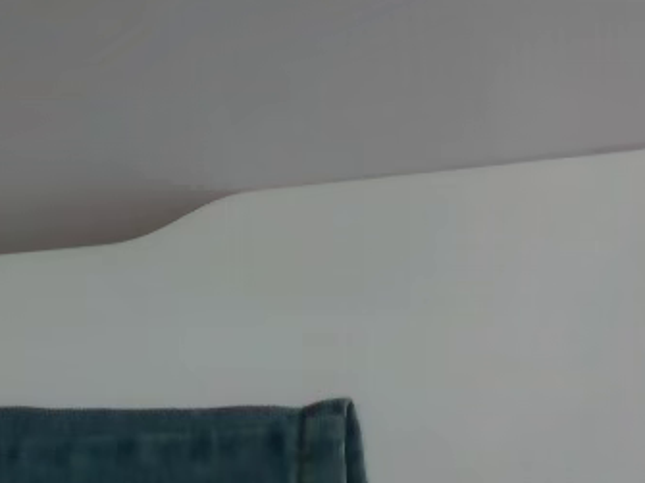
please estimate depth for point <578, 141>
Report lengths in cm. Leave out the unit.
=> 48.8
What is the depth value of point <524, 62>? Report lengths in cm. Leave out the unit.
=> 44.7
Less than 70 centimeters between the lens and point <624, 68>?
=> Yes.
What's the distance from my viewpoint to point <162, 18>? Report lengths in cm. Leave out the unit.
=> 42.6
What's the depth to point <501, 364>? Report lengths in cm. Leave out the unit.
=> 43.0
